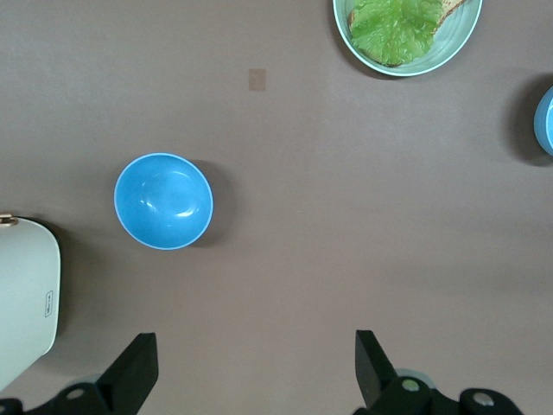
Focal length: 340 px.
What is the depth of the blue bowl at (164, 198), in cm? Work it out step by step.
Real span ≈ 13.4 cm
Opposite edges: (114, 201), (212, 201)
Span in pixels = 212 − 114 = 98 px
Distance from the camera = focal length × real span ÷ span in pixels = 340 × 13.4 ÷ 98 = 46.5 cm
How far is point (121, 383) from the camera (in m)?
0.12
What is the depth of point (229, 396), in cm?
58.6
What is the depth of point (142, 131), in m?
0.49
